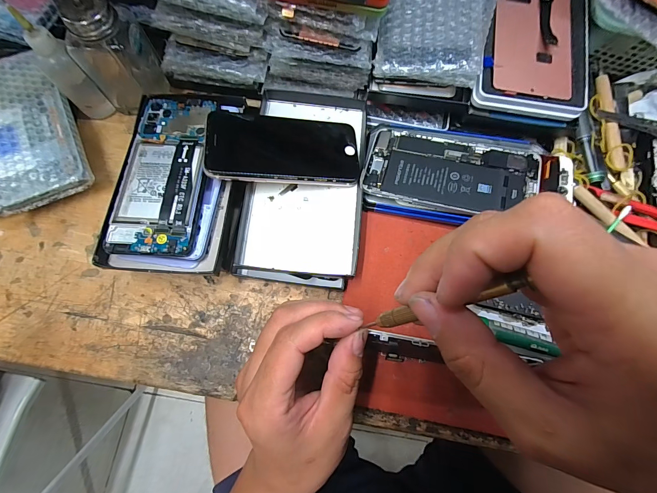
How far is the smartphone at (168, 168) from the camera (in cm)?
27.5
